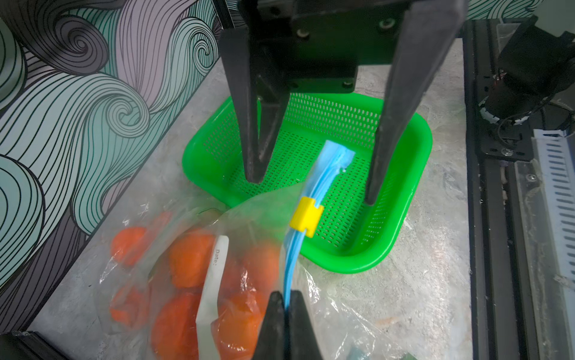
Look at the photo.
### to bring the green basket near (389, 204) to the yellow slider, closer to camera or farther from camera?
Closer

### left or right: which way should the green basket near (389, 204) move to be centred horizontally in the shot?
Left

